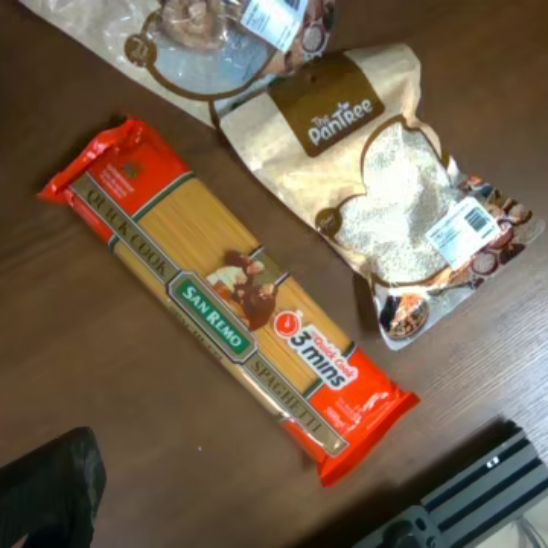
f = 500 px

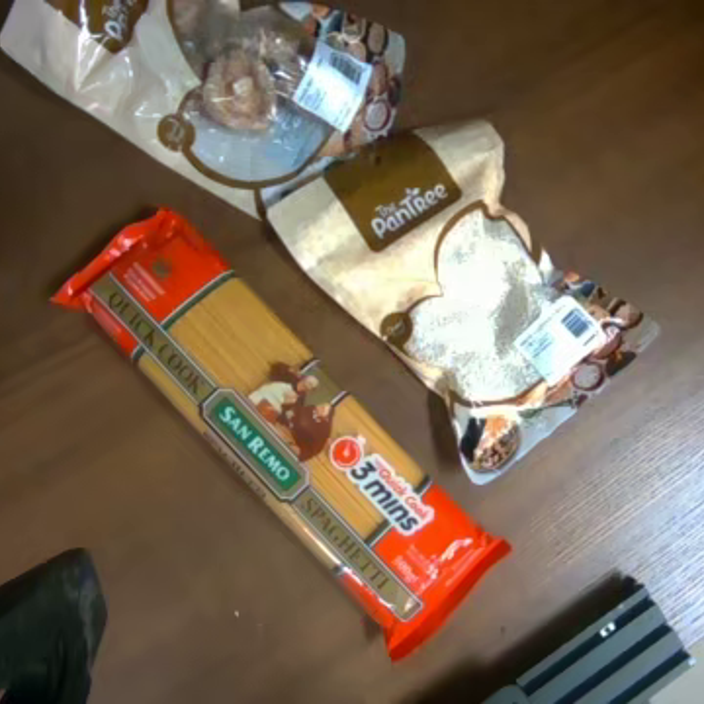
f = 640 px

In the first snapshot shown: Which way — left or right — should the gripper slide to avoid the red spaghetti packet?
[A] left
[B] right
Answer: [B] right
